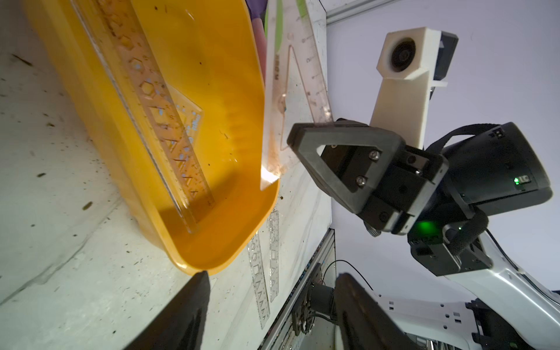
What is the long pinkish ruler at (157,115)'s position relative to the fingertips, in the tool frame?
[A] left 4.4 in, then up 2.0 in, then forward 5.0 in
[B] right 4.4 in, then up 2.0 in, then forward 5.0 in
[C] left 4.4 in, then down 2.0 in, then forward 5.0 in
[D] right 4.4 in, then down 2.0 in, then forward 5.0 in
[A]
